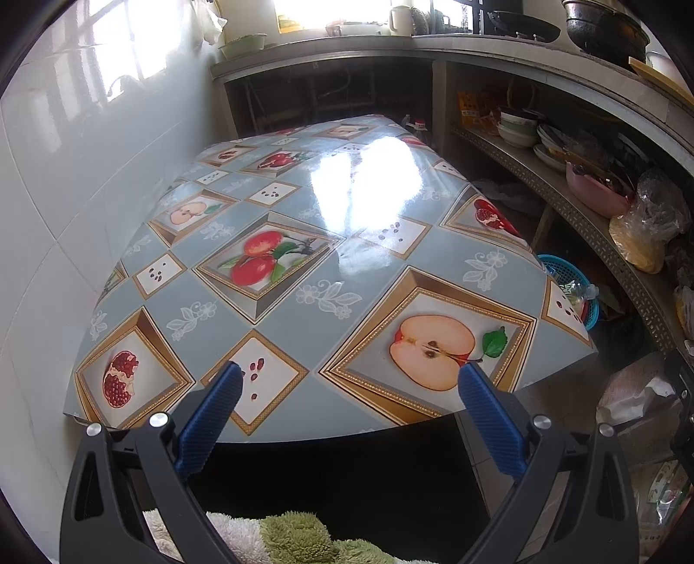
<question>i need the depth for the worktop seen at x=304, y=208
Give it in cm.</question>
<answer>32.2 cm.</answer>
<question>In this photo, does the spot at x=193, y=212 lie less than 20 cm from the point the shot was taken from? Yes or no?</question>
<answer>No</answer>
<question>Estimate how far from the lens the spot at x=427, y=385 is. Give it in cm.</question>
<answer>Around 16.8 cm.</answer>
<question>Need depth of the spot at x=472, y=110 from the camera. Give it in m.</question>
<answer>0.838 m, roughly.</answer>
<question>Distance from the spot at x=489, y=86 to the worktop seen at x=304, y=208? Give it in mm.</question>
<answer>Best guess: 1119 mm.</answer>
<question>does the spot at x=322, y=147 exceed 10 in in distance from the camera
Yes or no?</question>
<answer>Yes</answer>
